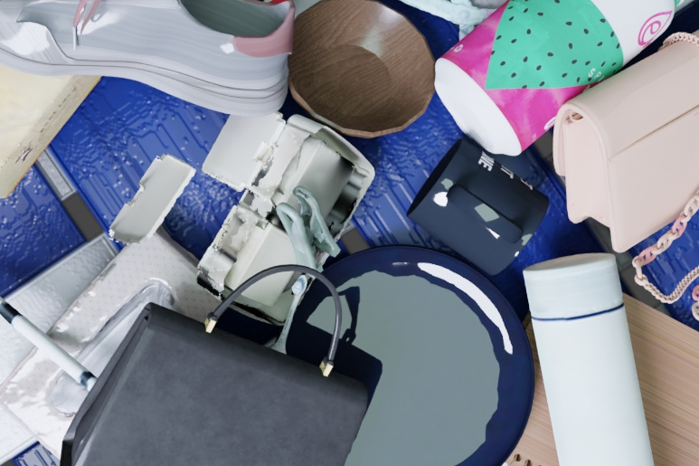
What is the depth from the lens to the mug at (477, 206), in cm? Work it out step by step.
Opposite edges: (430, 175), (526, 245)
Physical span parallel to the image plane ≈ 8.6 cm
Span in pixels = √((526 − 430)² + (245 − 175)²) = 119 px
Focal length ≈ 830 px
Distance from the camera = focal length × physical span / span in pixels = 830 × 8.6 / 119 = 60.0 cm
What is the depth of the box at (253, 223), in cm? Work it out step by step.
Opposite edges: (111, 223), (285, 320)
Physical span parallel to the image plane ≈ 14.0 cm
Span in pixels = √((285 − 111)² + (320 − 223)²) = 199 px
Distance from the camera = focal length × physical span / span in pixels = 830 × 14.0 / 199 = 58.4 cm
